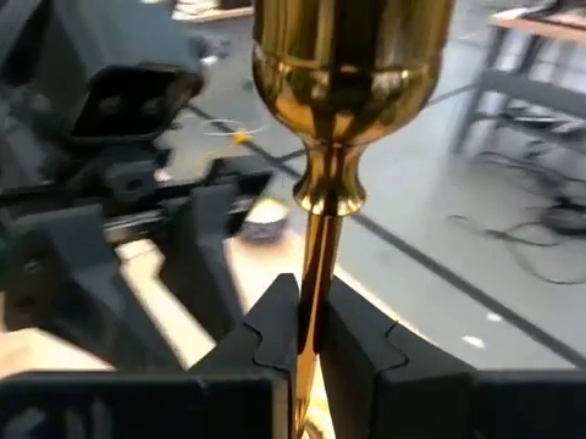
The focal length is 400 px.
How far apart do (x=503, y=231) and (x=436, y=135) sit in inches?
39.32

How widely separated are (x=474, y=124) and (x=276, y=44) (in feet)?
9.333

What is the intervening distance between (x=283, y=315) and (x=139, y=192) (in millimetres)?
113

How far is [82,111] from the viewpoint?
0.446 ft

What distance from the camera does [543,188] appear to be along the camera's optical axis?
7.818 ft

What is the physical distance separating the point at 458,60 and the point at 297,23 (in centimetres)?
448.0

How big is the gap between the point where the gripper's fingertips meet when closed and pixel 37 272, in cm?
9.2

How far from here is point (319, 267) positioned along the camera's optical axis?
0.281ft

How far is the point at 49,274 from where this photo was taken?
130 millimetres

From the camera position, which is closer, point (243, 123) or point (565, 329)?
point (565, 329)

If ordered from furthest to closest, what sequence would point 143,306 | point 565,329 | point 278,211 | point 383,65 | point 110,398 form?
1. point 565,329
2. point 278,211
3. point 143,306
4. point 383,65
5. point 110,398

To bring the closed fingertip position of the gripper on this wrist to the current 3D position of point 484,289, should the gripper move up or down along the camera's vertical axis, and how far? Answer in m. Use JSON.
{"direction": "down", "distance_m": 0.281}

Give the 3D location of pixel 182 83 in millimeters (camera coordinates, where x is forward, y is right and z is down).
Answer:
(151, -43, -53)

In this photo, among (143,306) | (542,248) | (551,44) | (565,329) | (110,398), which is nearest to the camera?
(110,398)

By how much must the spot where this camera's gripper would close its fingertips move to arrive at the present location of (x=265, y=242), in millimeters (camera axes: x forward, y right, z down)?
(319, -33, 5)

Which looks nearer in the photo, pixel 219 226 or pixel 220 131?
pixel 219 226

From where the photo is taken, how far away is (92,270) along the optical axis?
0.421 ft

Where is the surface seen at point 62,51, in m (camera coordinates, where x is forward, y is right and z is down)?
(0.132, -0.080, -0.059)

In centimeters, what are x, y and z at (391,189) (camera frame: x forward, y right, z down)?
(228.3, 55.0, -16.9)

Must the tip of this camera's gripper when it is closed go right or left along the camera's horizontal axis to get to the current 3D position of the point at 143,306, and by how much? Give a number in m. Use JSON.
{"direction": "left", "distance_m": 0.054}

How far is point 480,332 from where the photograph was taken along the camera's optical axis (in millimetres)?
1569

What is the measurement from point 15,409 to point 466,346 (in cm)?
168.9

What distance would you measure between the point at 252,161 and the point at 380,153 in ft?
8.138

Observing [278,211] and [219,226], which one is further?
[278,211]

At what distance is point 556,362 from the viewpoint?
1.491m

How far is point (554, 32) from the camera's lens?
76.18 inches

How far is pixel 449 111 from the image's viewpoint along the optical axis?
10.315 feet
